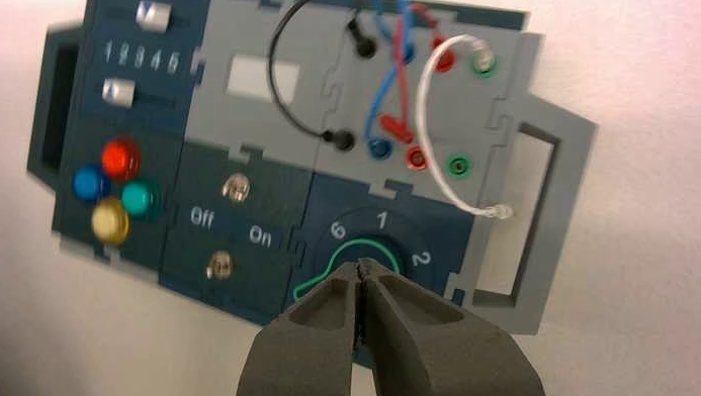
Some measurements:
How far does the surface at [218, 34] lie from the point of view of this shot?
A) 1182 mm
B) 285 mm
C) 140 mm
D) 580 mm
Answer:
B
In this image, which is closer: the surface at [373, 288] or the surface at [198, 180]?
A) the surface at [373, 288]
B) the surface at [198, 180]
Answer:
A
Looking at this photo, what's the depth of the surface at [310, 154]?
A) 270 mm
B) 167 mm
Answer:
A
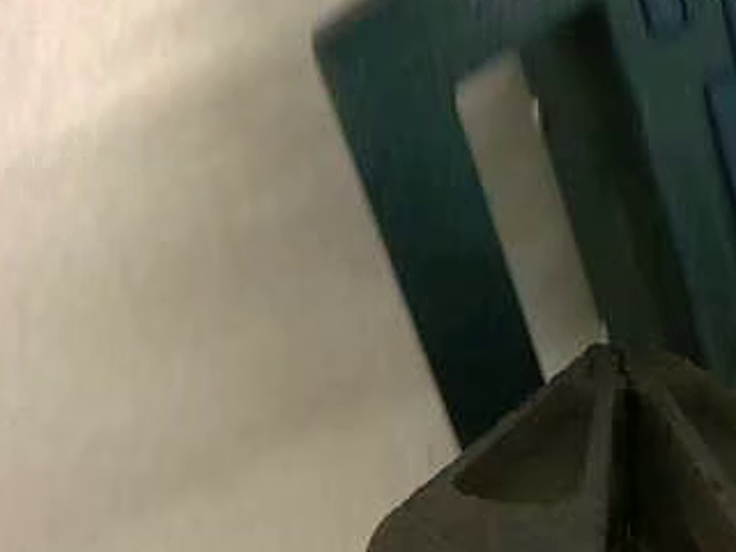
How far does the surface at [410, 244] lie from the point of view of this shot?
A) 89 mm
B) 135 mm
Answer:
B
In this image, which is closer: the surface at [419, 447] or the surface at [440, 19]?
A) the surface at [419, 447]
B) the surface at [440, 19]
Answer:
B
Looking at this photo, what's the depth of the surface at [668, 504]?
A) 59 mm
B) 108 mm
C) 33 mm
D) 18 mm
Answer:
B
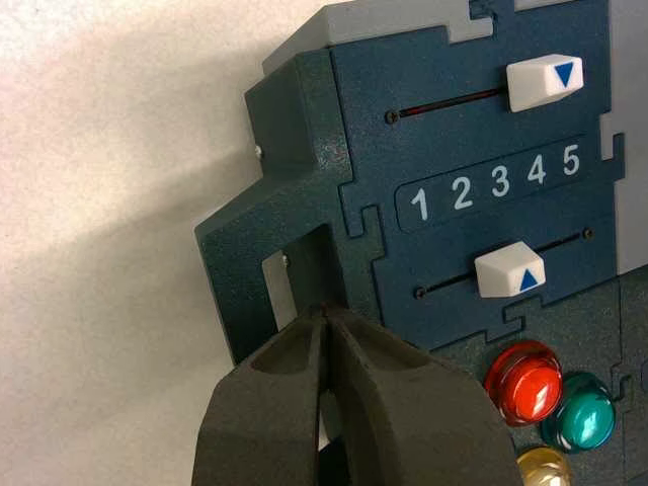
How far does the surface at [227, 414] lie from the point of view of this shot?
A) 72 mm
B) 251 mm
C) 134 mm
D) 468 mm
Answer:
A
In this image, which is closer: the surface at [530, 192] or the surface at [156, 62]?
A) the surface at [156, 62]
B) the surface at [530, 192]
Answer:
B
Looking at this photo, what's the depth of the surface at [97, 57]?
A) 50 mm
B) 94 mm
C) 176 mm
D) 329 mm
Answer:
C
